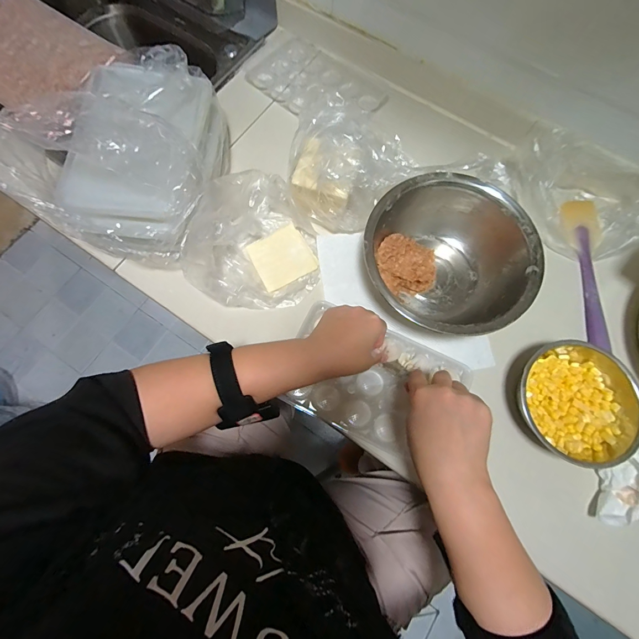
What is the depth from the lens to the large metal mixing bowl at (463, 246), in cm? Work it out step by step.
Opposite edges: (363, 253), (544, 253)
Actual size across the line of sight: about 24.0 cm
Size in the image = 544 - 363 = 181 px
Focal length: about 330 px
Depth = focal length * actual size / size in the image = 330 * 24.0 / 181 = 43.8 cm
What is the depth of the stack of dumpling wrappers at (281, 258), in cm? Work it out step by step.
Opposite edges: (256, 272), (308, 244)
Actual size across the line of sight: about 8.6 cm
Size in the image = sqrt((308 - 256)^2 + (272 - 244)^2) = 59 px
Depth = focal length * actual size / size in the image = 330 * 8.6 / 59 = 48.1 cm
